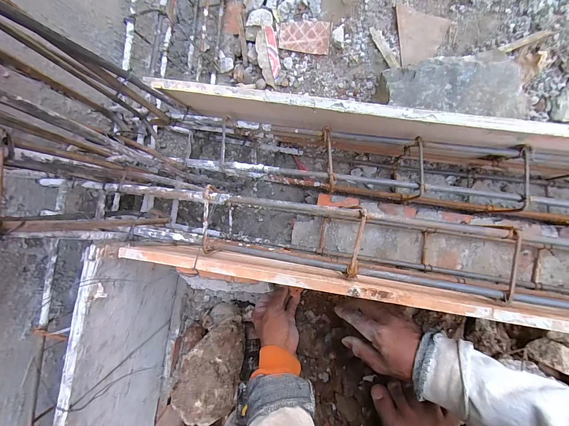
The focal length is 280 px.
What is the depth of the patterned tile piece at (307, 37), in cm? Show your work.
Opposite edges: (277, 34), (330, 38)
Physical size ≈ 11.8 cm
Size in the image = √((330 - 277)² + (38 - 34)²) = 53 px
Depth = focal length · physical size / size in the image = 280 · 11.8 / 53 = 62.3 cm
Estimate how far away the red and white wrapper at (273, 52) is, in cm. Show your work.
Opposite edges: (268, 25), (277, 78)
Physical size ≈ 12.4 cm
Size in the image = √((277 - 268)² + (78 - 25)²) = 54 px
Depth = focal length · physical size / size in the image = 280 · 12.4 / 54 = 64.3 cm
